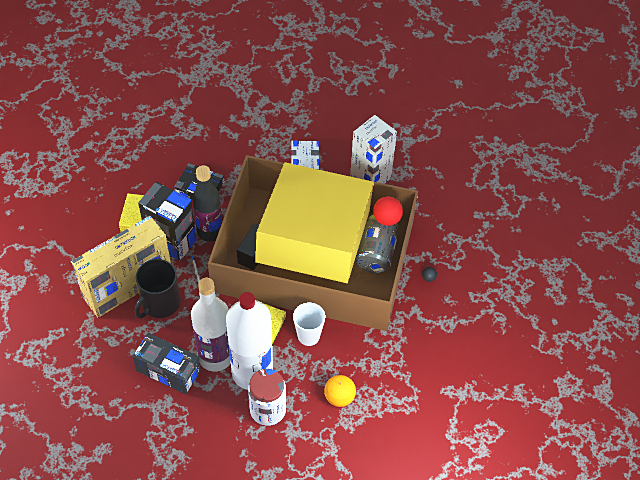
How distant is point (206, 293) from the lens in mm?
2077

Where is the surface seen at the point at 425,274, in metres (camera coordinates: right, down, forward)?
(0.235, 0.077, 2.418)

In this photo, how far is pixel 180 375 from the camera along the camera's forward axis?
2226 mm

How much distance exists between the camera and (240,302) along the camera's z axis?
6.712 ft

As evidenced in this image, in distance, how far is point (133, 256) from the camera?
7.507ft

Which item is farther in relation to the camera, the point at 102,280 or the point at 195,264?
the point at 195,264

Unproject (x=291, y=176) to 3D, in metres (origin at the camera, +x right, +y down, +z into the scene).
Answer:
(-0.063, -0.141, 2.404)

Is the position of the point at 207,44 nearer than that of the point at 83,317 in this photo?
No

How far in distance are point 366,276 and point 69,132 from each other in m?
0.82

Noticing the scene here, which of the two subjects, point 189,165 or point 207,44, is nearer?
point 189,165

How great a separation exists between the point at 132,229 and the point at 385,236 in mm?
554

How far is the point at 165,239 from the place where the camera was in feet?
7.61

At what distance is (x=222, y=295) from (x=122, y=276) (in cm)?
23.0

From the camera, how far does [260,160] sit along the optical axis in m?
2.47

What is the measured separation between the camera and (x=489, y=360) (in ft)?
7.67

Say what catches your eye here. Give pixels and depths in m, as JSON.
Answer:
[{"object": "box", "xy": [373, 151], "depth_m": 2.429}, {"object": "bottle", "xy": [210, 328], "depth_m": 2.151}]

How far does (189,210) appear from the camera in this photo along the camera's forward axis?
2371 millimetres

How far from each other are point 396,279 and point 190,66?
0.86 meters
